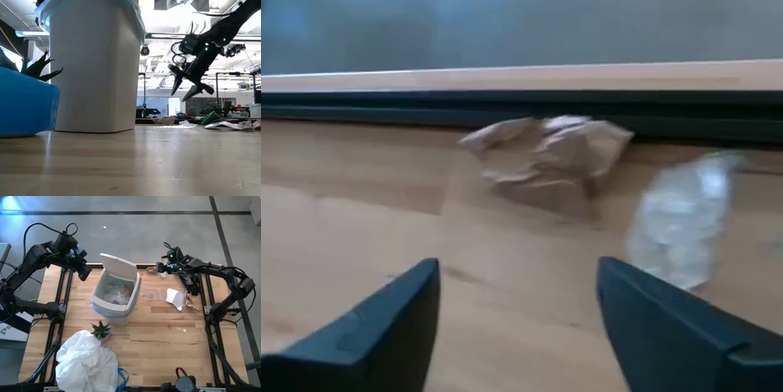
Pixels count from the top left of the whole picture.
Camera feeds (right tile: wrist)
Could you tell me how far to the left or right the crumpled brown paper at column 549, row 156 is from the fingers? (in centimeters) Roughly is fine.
right 2

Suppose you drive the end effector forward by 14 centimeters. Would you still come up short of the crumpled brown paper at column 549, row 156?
No

